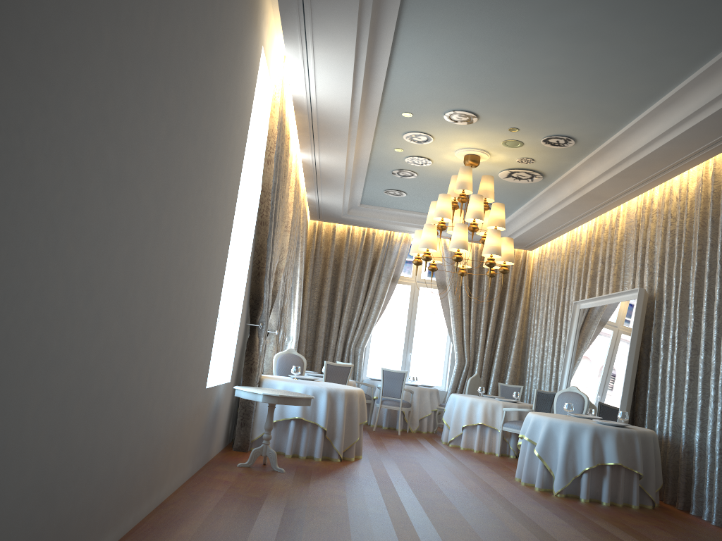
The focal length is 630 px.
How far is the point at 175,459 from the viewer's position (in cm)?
477

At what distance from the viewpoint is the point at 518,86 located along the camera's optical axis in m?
6.76

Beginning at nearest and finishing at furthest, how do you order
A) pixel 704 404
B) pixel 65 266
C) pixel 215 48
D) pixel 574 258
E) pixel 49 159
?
pixel 49 159
pixel 65 266
pixel 215 48
pixel 704 404
pixel 574 258

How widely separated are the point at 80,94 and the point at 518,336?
40.1 ft

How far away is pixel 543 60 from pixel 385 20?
5.41ft

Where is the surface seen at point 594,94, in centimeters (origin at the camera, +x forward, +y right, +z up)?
(670, 250, 189)

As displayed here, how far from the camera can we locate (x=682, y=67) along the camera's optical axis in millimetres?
5916

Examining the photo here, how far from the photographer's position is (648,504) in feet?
22.8

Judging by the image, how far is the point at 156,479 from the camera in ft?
14.0

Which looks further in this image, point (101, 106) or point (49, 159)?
point (101, 106)

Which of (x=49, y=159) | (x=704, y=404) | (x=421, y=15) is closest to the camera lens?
(x=49, y=159)

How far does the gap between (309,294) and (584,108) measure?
771 centimetres

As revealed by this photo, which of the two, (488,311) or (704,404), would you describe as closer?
(704,404)

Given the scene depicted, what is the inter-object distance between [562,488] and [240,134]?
5.08m

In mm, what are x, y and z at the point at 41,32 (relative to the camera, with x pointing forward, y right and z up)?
(2002, -1021, 762)

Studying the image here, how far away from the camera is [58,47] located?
2.12 metres

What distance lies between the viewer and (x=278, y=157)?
23.9ft

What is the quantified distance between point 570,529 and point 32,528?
4452 millimetres

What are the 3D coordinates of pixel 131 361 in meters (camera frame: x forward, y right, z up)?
(3.37, -1.24, -0.49)

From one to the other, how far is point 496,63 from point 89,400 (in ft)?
16.8

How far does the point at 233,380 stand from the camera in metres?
7.12

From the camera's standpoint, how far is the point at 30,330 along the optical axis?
86.7 inches

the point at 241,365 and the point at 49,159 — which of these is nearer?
the point at 49,159
